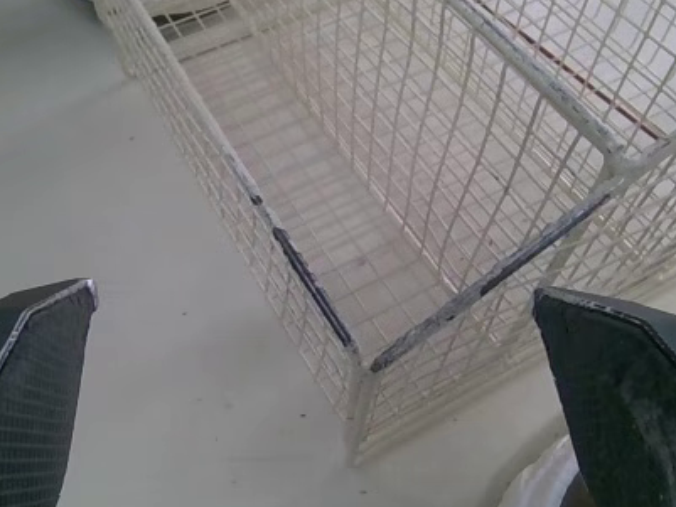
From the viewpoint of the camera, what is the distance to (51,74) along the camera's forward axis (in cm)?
36.5

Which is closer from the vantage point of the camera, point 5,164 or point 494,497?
point 494,497

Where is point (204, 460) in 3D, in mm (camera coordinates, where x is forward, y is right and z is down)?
(246, -51, 80)

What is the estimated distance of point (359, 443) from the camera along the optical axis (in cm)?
23.8

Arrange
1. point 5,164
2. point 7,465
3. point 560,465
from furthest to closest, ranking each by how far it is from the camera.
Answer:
1. point 5,164
2. point 560,465
3. point 7,465

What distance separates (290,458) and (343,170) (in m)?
0.143

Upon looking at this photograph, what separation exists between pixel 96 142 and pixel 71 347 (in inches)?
10.85

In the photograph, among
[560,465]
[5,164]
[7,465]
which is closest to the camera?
[7,465]

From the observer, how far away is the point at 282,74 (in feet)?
1.180

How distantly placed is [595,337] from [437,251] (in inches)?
8.25

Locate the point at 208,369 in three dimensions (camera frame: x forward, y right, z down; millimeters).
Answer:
(266, -54, 48)

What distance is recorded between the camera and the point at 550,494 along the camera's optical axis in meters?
0.229

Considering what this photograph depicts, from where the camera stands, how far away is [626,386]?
81 mm

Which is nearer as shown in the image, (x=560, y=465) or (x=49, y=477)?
(x=49, y=477)

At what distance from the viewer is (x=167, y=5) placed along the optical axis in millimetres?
362

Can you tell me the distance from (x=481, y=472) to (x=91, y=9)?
1.133 feet

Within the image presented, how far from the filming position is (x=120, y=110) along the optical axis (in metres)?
0.349

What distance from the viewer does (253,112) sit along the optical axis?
34.6 centimetres

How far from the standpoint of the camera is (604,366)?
86 mm

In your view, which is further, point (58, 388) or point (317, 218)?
point (317, 218)

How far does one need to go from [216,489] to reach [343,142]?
0.178 meters

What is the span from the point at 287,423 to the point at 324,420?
15 millimetres

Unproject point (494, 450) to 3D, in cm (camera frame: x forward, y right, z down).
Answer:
(24.8, 5.8, 7.4)
